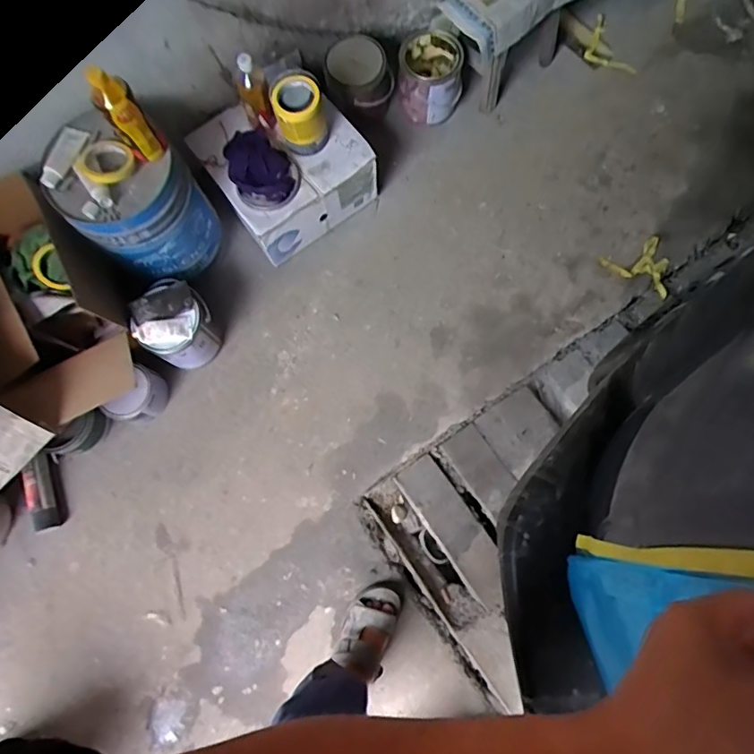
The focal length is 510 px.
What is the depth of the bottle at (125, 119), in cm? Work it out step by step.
Opposite edges: (88, 67), (161, 156)
True size ≈ 19.4 cm
Size in pixels = √((161 − 88)² + (156 − 67)²) = 115 px
Depth = focal length × true size / size in pixels = 510 × 19.4 / 115 = 86.0 cm
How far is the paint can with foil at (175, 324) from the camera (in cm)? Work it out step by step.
Opposite edges: (146, 291), (206, 365)
True size ≈ 20.6 cm
Size in pixels = √((206 − 146)² + (365 − 291)²) = 95 px
Depth = focal length × true size / size in pixels = 510 × 20.6 / 95 = 110.6 cm
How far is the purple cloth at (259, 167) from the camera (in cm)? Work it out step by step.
Opposite edges: (260, 130), (260, 205)
True size ≈ 17.0 cm
Size in pixels = 205 − 130 = 75 px
Depth = focal length × true size / size in pixels = 510 × 17.0 / 75 = 115.6 cm
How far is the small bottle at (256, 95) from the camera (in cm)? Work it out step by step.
Opposite edges: (245, 52), (264, 128)
True size ≈ 16.9 cm
Size in pixels = √((264 − 245)² + (128 − 52)²) = 78 px
Depth = focal length × true size / size in pixels = 510 × 16.9 / 78 = 110.5 cm
